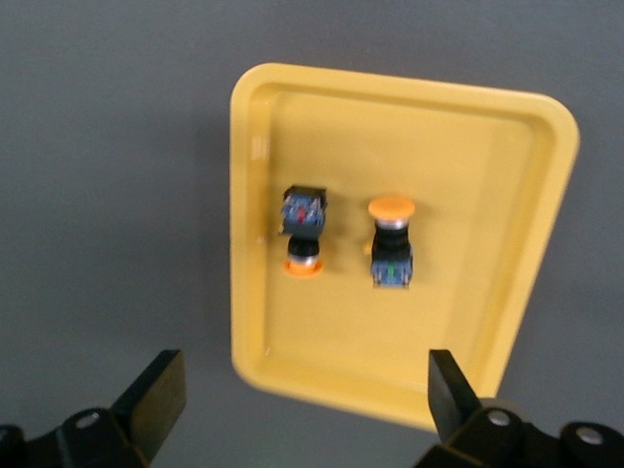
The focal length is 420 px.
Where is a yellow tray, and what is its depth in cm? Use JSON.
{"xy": [463, 141], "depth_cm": 33.8}
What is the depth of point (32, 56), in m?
0.395
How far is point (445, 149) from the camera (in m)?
0.343
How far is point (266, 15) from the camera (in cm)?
33.7
